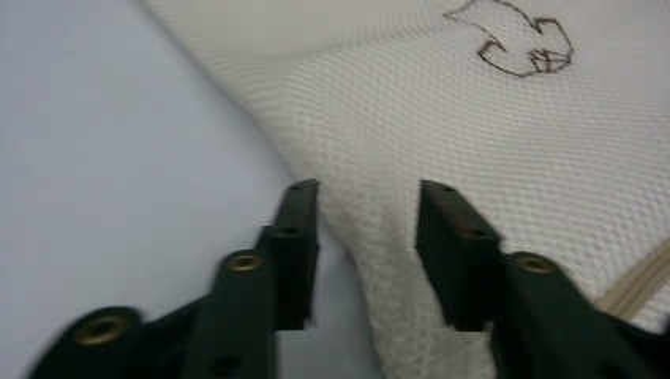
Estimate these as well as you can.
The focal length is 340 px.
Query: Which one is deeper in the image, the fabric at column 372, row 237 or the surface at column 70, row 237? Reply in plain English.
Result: That's the surface at column 70, row 237.
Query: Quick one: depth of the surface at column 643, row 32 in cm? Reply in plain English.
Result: Looks like 19.0cm.
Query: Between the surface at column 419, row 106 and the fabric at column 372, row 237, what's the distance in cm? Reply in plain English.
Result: ~7.6cm
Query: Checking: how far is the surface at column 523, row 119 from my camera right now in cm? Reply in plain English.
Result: Maybe 15.5cm.
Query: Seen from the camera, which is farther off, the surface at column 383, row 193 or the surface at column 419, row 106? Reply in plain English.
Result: It would be the surface at column 419, row 106.
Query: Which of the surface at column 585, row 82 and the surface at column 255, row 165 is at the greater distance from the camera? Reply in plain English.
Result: the surface at column 585, row 82
